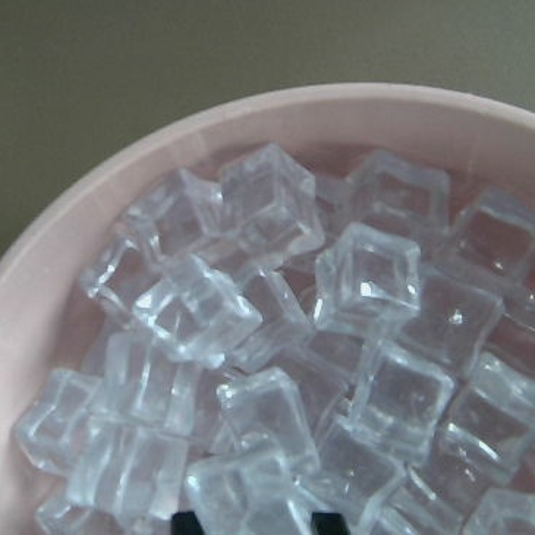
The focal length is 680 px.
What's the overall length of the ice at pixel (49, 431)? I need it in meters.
That's around 0.028 m.
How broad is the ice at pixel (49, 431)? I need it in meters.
Maybe 0.017 m.
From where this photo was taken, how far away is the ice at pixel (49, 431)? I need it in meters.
Maybe 0.192 m.
